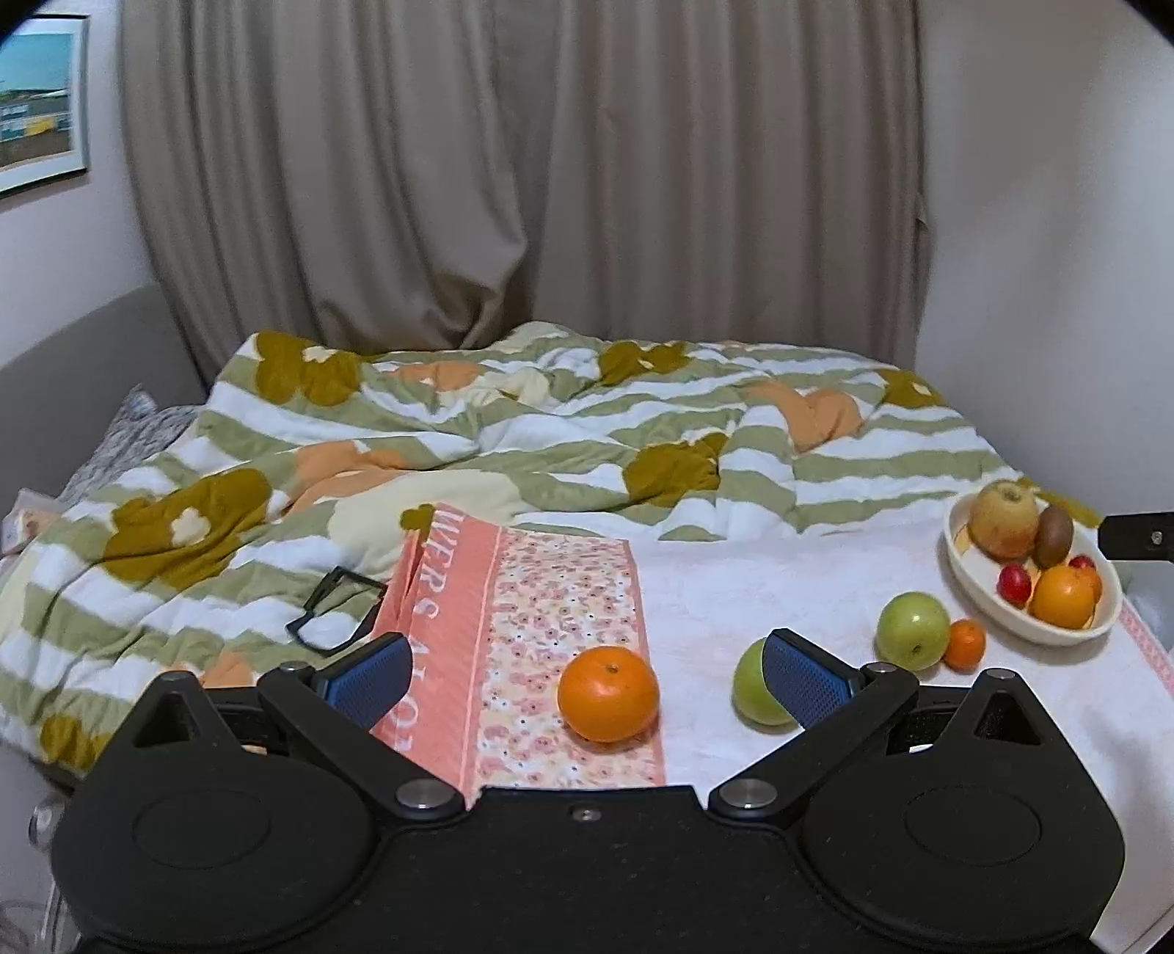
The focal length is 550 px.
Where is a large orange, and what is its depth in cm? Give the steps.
Pixel: (609, 693)
Edges: (558, 694), (659, 694)
Size in pixels = 659 − 558 = 101 px
True size ≈ 5.7 cm
Distance = focal length × true size / size in pixels = 550 × 5.7 / 101 = 31.0 cm
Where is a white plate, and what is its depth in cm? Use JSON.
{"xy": [1004, 614], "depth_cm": 32.1}
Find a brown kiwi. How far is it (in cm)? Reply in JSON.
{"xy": [1054, 538], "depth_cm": 36.0}
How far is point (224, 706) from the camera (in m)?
0.084
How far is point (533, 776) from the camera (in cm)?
28.8
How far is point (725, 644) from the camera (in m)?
0.361
